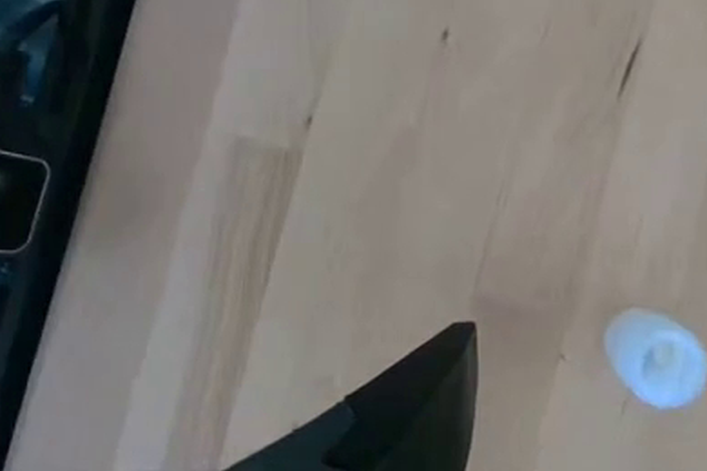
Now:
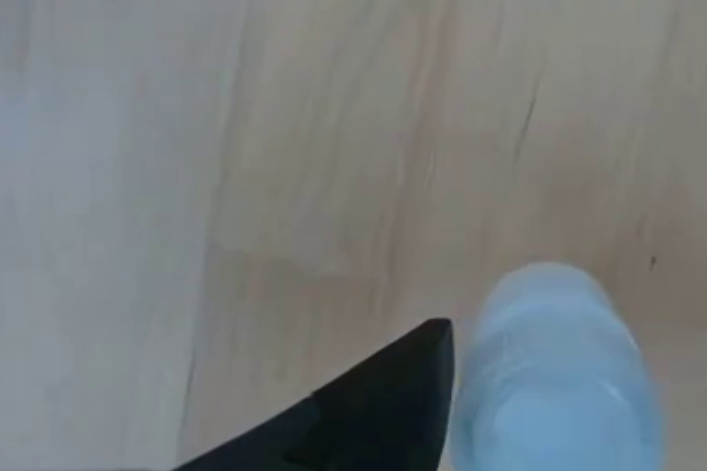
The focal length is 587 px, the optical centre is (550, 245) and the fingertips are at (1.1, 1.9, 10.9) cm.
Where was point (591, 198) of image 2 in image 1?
[668, 272]
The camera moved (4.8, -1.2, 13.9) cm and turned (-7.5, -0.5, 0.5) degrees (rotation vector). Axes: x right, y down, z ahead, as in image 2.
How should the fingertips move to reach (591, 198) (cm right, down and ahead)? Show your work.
In image 1: (668, 272)
Lens distortion: small
Corrected for the turn = (668, 272) rotated by (7.5, 0.5, -0.5) degrees = (674, 194)
Disparity in x = 674 − 591 = 83 px
Pixels from centre = 674 − 550 = 124 px
Depth = (focal length × move right − pixels from centre × move ahead) ÷ disparity = (587 × 4.8 − 124 × 13.9) ÷ 83 = (2817.6 − 1723.6) ÷ 83 = 1094 ÷ 83 = 13.2 cm
Right of the camera = (x − centre x) × depth ÷ focal length = (591 − 550) × 13.2 ÷ 587 = 0.9 cm
Down from the camera = (y − centre y) × depth ÷ focal length = (198 − 245) × 13.2 ÷ 587 = -1.1 cm
From the fingertips = (right, down, depth) − fingertips = (0.9, -1.1, 13.2) − (1.1, 1.9, 10.9) = (-0.2, -3.0, 2.3) cm
Would the fingertips close on that exact spot? no
